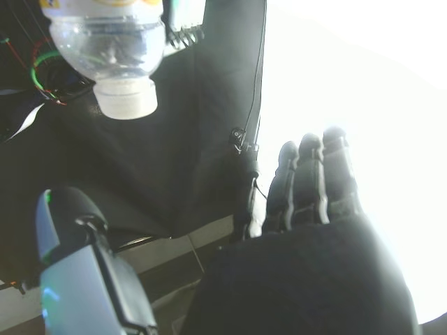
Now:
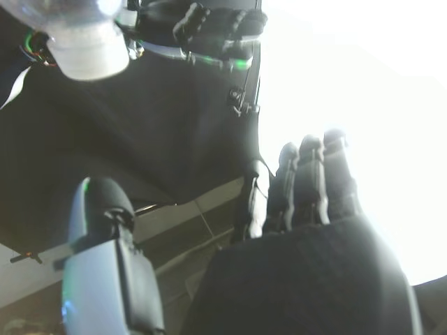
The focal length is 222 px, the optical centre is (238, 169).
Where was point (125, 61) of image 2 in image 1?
[154, 107]
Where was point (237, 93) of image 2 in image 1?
[238, 133]
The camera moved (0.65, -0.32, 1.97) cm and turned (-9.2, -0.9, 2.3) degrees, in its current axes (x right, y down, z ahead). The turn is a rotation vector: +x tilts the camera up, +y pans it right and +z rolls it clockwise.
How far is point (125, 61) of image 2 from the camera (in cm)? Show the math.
Same point in image 1: (154, 107)
Lens distortion: small
Without the rotation = (154, 107) rotated by (9.2, 0.9, -2.3) degrees = (150, 71)
Disparity in x = 150 - 125 = 25 px
Pixels from centre = 150 - 238 = -88 px
Depth = (focal length × move right - pixels from centre × move ahead) / disparity = (222 × 0.65 - (-88) × 1.97) / 25 = (144.3 - (-173.36)) / 25 = 317.66 / 25 = 12.7 cm
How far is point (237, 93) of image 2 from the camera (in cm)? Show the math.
Same point in image 1: (238, 133)
Lens distortion: small
Without the rotation = (238, 133) rotated by (9.2, 0.9, -2.3) degrees = (239, 95)
Disparity in x = 239 - 237 = 2 px, too small to triangulate
Depth ≈ 47.0 cm
